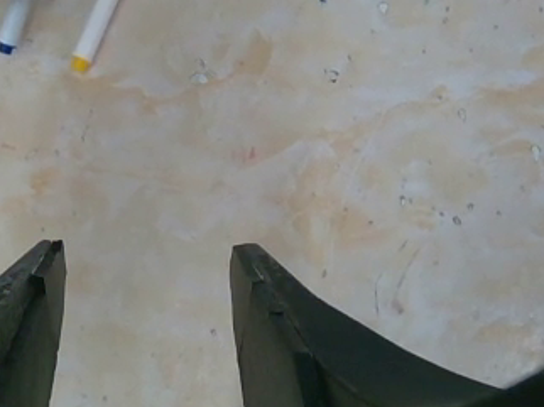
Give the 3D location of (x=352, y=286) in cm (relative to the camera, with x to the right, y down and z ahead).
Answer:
(3.0, 3.2, 26.9)

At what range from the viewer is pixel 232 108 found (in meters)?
0.288

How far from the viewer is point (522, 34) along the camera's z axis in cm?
27.8

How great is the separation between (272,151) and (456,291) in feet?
0.294

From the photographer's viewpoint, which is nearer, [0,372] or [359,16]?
[0,372]

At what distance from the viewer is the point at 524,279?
0.262 m

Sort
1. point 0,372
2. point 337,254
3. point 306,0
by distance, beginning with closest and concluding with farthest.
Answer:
point 0,372 → point 337,254 → point 306,0

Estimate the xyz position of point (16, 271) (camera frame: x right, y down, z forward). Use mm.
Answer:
(-49, 13, 122)

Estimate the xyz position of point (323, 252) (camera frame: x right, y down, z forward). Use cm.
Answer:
(2.0, 1.9, 27.3)

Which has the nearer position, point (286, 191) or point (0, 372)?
point (0, 372)

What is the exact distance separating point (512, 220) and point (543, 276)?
23 millimetres

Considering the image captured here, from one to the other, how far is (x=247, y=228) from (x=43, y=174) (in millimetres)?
99

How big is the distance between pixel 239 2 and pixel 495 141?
12.3 cm

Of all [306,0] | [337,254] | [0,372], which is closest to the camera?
[0,372]

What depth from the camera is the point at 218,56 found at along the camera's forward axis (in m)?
0.293

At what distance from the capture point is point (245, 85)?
0.289 m

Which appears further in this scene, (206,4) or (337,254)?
(206,4)

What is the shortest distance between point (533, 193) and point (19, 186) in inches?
8.49

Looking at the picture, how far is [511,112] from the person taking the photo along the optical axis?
0.273 m

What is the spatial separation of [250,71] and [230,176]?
47mm

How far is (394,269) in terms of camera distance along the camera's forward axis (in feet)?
0.880

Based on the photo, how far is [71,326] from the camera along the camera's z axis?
0.917 ft

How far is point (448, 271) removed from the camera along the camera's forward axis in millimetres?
266
